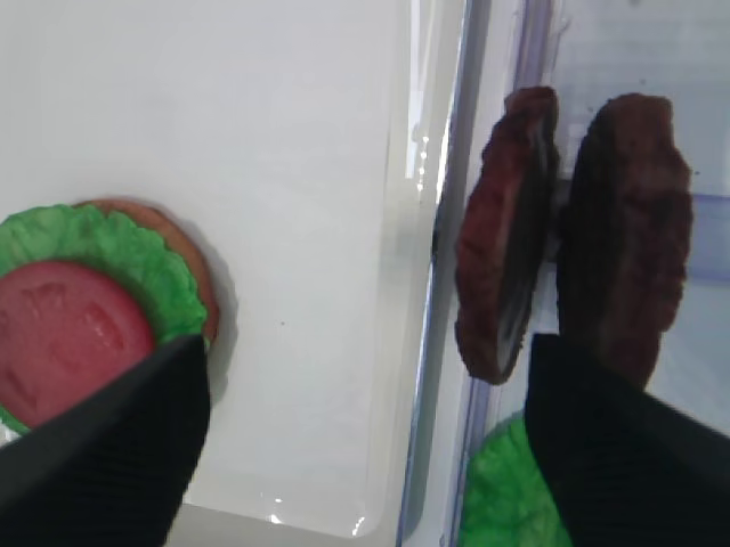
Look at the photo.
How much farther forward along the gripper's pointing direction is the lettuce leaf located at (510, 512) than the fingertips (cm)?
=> It's 7 cm.
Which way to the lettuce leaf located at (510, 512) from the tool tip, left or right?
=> The lettuce leaf located at (510, 512)? right.
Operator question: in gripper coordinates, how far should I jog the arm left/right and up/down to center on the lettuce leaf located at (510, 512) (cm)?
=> It's 6 cm to the right and 12 cm down in the gripper's frame.
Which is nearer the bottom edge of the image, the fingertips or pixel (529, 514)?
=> Pixel (529, 514) is closer to the bottom edge than the fingertips.
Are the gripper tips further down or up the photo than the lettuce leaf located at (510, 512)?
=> The gripper tips are further up in the photo.
